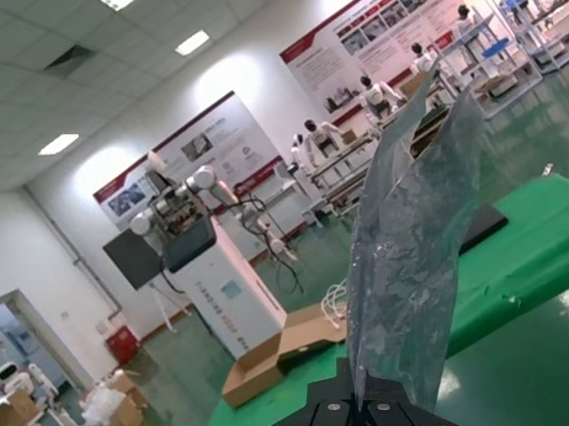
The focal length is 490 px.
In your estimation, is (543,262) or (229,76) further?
(229,76)

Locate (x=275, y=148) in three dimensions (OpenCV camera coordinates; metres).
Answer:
(-0.172, -1.286, 9.600)

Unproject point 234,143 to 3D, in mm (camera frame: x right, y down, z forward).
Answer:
(-974, -1381, 9623)

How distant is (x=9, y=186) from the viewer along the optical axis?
9.528 m

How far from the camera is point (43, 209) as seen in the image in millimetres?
10027

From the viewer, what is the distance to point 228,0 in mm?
8113

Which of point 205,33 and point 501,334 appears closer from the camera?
point 501,334

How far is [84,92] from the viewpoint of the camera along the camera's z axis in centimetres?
787.4

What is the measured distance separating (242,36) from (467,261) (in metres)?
8.963

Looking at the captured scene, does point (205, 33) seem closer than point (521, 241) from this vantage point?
No

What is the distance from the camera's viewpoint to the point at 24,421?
4771 millimetres

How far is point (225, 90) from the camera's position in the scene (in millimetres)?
9497

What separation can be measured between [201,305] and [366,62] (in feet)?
25.283

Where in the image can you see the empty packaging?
(413, 253)

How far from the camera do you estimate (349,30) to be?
9.020 m

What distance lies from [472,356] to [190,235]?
4.752ft

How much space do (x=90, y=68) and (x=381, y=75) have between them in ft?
16.596

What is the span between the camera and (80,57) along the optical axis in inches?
266.56
